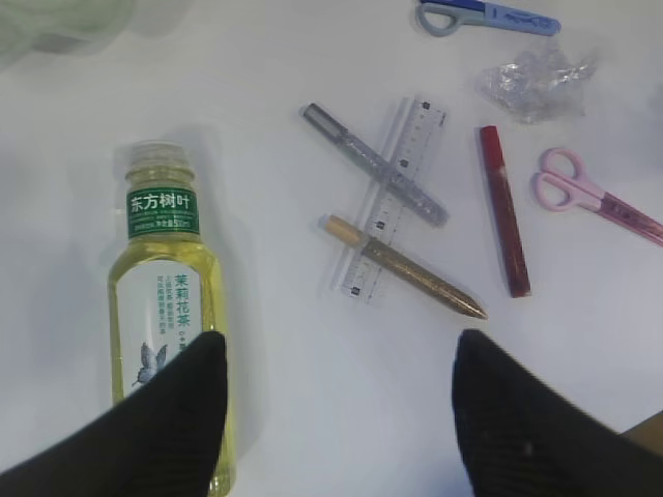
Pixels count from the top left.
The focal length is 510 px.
Q: How much further away from here is pixel (x=541, y=50) than the bottle at (x=171, y=322)? Reply in plain English.
A: The depth of pixel (x=541, y=50) exceeds that of the bottle at (x=171, y=322) by 6.0 in.
Q: How much further away from here is pixel (x=387, y=254) than pixel (x=144, y=187)? Reply in plain English.
A: The depth of pixel (x=387, y=254) exceeds that of pixel (x=144, y=187) by 2.2 in.
Q: How much further away from here is pixel (x=553, y=293) than pixel (x=44, y=422)? Reply in plain English.
A: The depth of pixel (x=553, y=293) exceeds that of pixel (x=44, y=422) by 3.0 in.
Q: Estimate how far from the lens pixel (x=531, y=369) is. Reply in plain English.
A: Pixel (x=531, y=369) is at a depth of 14.5 in.
Q: From the camera, how far is pixel (x=563, y=370)? Reply in plain English.
A: The camera depth at pixel (x=563, y=370) is 14.7 in.
